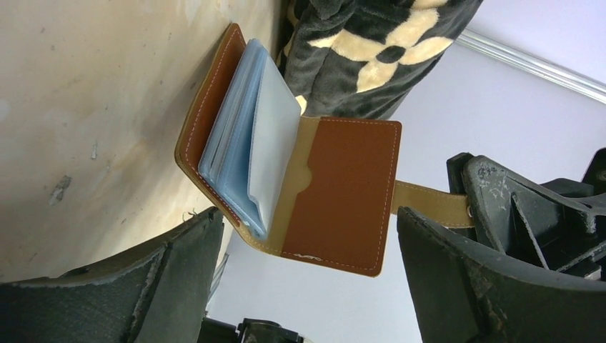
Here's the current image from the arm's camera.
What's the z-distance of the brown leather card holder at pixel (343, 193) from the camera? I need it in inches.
7.3
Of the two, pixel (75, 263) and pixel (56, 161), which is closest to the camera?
pixel (56, 161)
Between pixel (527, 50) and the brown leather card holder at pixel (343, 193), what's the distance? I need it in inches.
33.7
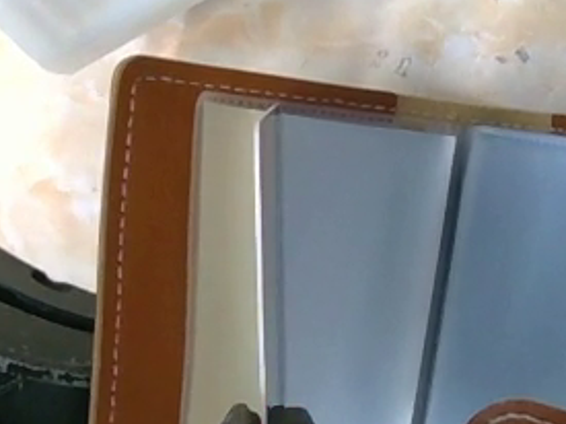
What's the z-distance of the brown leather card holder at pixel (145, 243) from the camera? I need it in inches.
6.3
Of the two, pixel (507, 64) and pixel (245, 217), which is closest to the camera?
pixel (245, 217)
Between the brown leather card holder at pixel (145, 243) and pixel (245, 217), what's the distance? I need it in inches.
0.8
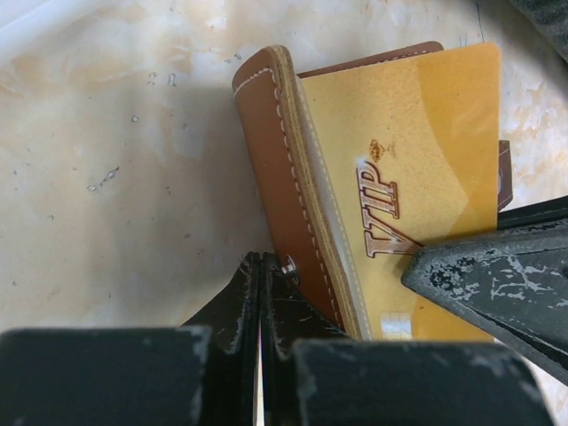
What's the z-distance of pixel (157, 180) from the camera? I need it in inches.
5.1
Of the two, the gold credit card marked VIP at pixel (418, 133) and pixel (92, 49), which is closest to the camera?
gold credit card marked VIP at pixel (418, 133)
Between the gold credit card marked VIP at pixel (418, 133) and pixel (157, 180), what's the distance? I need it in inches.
3.3
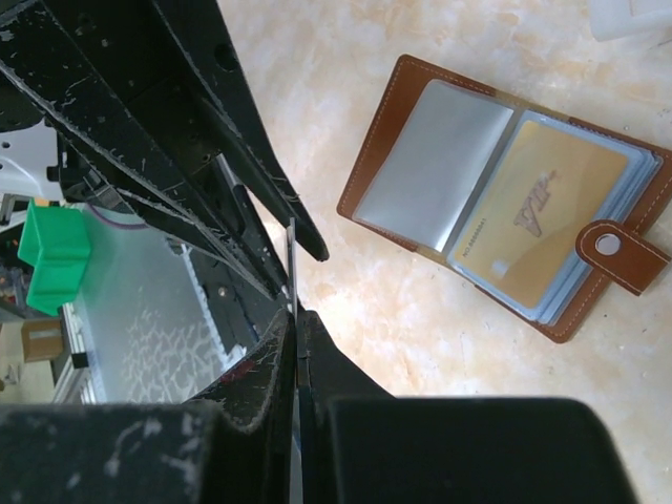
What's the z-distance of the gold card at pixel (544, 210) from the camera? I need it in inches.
9.3
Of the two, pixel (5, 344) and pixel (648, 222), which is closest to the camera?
pixel (648, 222)
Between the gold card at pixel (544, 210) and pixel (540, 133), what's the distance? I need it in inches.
1.6
